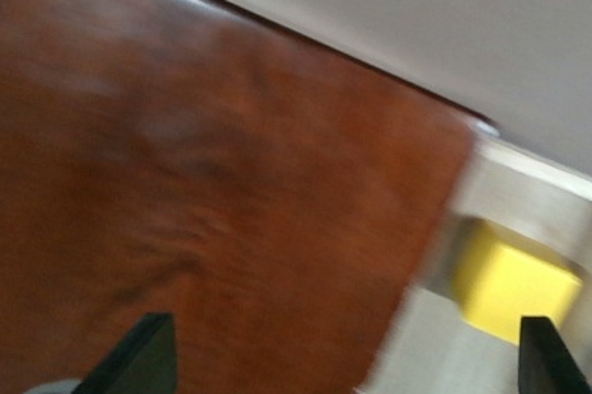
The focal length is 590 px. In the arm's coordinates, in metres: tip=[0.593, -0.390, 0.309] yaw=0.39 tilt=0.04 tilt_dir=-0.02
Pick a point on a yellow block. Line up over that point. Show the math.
Yellow block: at (506, 277)
Going straight down, the gripper lands at: (353, 237)
Error right in the image: about 0.080 m
Error up in the image: about -0.035 m
Image right, in the arm's axes = (cos(yaw), sin(yaw)) = (cos(0.39), sin(0.39)) = (0.925, 0.380)
Image up, in the arm's axes = (-sin(yaw), cos(yaw)) = (-0.380, 0.925)
Move = error right * image right + error up * image up = 0.080 * (0.925, 0.380) + (-0.035) * (-0.380, 0.925) = (0.087, -0.002) m
New position = tip + move = (0.593, -0.390) + (0.087, -0.002) = (0.680, -0.392) m
Length of the move = sqrt(0.087^2 + (-0.002)^2) = 0.087 m
Lined up to begin with (within 0.02 m)? 0.087 >= 0.02, so no
